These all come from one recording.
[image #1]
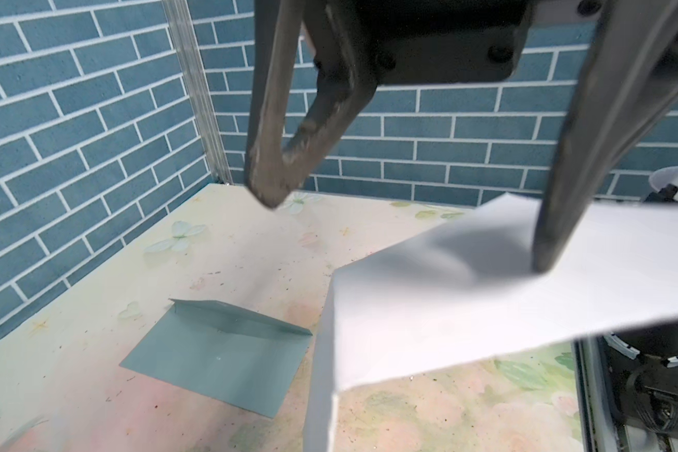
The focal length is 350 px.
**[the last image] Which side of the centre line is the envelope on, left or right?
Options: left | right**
left

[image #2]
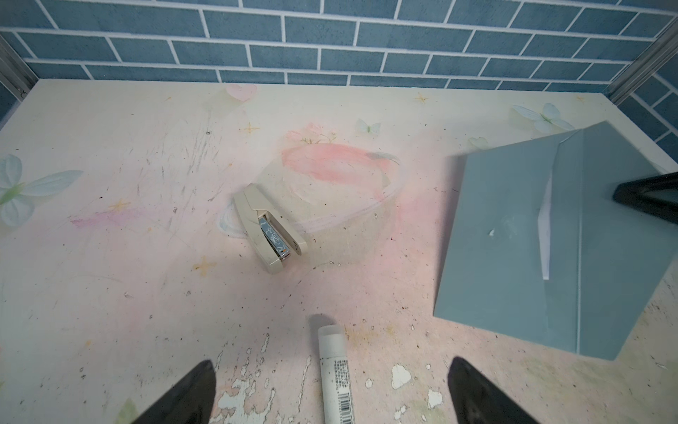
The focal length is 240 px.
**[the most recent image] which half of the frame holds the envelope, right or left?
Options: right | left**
right

